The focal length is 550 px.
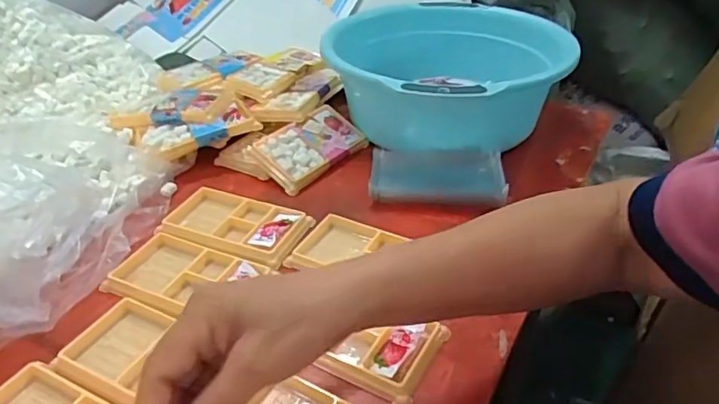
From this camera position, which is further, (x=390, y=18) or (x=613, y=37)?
(x=613, y=37)

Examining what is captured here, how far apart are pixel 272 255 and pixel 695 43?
102.9 centimetres

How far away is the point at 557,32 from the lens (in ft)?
2.265

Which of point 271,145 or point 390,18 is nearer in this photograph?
point 271,145

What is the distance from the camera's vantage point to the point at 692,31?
3.565 ft

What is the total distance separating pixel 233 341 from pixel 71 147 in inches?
16.24

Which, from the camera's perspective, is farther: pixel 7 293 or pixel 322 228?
pixel 322 228

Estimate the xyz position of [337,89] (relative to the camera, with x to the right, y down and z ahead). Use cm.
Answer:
(-3.0, -15.1, 73.9)

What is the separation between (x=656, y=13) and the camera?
1.122 meters

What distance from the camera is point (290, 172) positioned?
60.6 centimetres

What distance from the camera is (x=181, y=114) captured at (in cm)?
62.3

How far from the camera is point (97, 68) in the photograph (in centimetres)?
74.2

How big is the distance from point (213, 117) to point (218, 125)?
1.1 cm

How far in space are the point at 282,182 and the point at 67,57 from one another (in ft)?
1.222

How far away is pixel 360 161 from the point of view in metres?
0.643

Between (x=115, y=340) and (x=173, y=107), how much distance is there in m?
0.291

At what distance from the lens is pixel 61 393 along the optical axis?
1.291 feet

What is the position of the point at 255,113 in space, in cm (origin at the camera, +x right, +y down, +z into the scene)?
(-12.4, -10.5, 65.6)

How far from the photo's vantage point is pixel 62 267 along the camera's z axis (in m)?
0.483

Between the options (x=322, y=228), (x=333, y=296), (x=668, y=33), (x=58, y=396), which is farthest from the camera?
(x=668, y=33)

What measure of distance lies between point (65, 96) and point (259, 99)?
25.2 cm

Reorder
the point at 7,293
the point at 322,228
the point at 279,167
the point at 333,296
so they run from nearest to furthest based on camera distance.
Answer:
the point at 333,296 < the point at 7,293 < the point at 322,228 < the point at 279,167

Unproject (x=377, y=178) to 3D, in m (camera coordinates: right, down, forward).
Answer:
(0.019, -0.026, 0.600)
